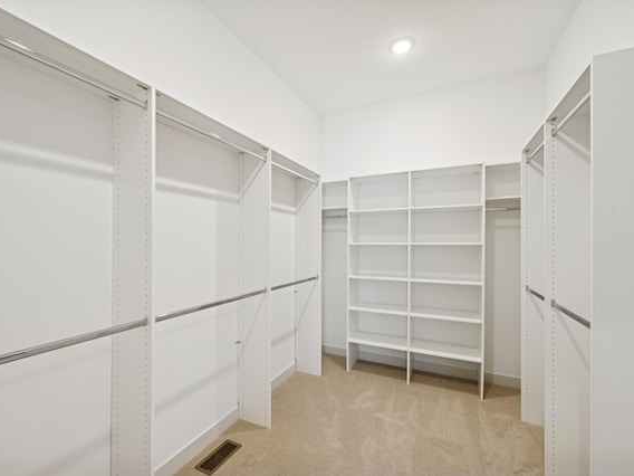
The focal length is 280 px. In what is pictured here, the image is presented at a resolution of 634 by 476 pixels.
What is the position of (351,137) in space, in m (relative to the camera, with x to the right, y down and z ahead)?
(0.39, -1.17, 3.32)

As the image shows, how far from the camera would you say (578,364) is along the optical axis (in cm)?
153

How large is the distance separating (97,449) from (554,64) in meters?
3.94

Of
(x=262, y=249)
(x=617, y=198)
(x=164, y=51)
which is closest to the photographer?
(x=617, y=198)

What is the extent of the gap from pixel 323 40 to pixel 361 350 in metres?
3.10

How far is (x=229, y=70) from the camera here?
2028 millimetres

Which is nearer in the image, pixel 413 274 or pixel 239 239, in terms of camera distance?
pixel 239 239

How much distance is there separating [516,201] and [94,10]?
3.25 metres

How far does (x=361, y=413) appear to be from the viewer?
7.52ft

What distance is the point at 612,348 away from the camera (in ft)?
3.50

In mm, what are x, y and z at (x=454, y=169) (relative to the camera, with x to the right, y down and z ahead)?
(1294, -647, 2699)

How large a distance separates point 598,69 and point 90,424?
2.57 m

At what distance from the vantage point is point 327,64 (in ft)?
8.14

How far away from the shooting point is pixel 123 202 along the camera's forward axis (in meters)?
1.31

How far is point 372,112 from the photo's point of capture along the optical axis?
10.6 ft

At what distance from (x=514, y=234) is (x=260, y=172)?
8.02ft

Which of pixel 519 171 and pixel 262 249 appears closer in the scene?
pixel 262 249

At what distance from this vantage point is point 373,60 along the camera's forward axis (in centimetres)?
243

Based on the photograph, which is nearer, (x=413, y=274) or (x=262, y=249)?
(x=262, y=249)

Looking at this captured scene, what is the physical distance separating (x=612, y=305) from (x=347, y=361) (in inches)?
91.7

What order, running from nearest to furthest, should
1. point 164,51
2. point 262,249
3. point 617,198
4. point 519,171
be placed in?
point 617,198 → point 164,51 → point 262,249 → point 519,171

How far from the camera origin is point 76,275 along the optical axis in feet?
3.98

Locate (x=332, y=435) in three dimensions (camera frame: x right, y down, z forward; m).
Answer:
(0.10, 1.41, 2.02)
